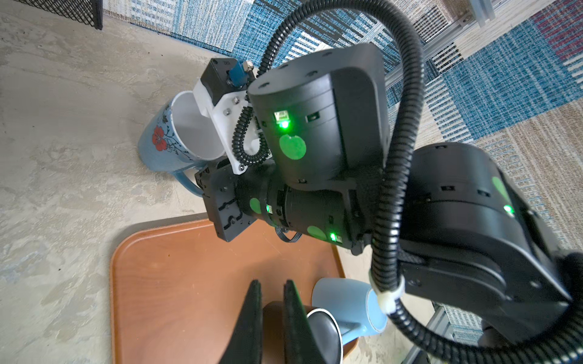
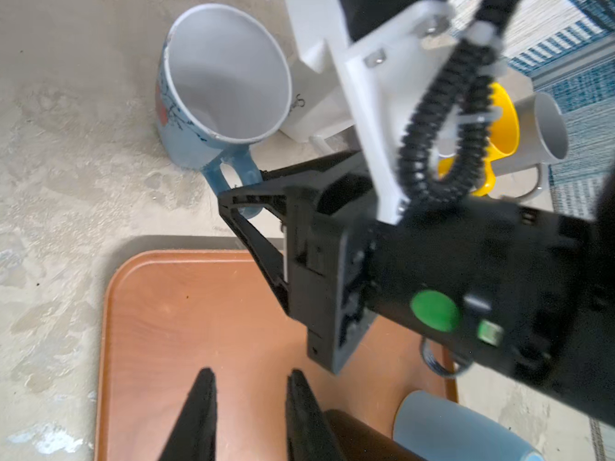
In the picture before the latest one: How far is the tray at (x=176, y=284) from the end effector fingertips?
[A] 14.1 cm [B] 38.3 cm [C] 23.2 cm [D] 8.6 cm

C

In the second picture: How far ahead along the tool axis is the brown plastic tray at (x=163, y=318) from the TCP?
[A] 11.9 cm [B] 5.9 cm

A

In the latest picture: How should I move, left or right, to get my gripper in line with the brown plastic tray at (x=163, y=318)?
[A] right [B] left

B

